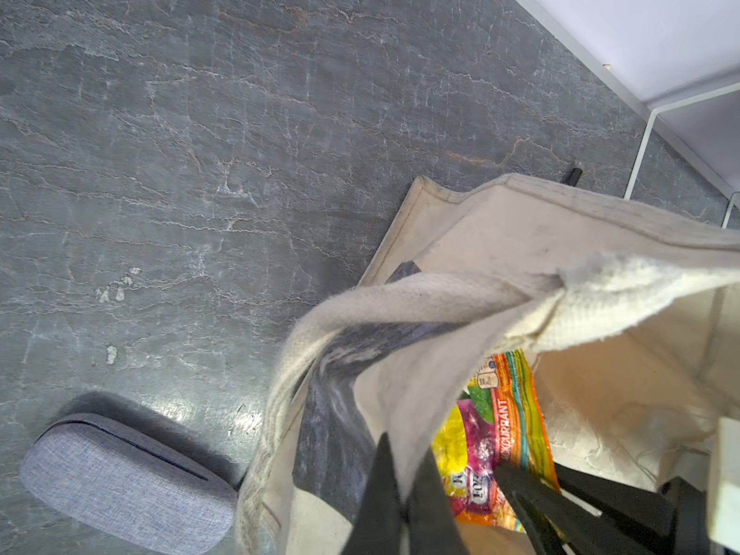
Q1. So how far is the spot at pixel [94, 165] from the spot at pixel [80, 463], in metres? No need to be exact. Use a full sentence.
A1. The spot at pixel [94, 165] and the spot at pixel [80, 463] are 0.21 metres apart.

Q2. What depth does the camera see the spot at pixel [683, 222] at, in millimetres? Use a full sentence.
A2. Seen from the camera, the spot at pixel [683, 222] lies at a depth of 98 millimetres.

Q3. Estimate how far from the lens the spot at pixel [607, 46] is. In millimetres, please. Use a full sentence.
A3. From where the picture was taken, the spot at pixel [607, 46] is about 394 millimetres away.

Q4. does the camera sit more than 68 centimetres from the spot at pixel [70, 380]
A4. no

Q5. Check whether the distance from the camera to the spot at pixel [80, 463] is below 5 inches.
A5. no

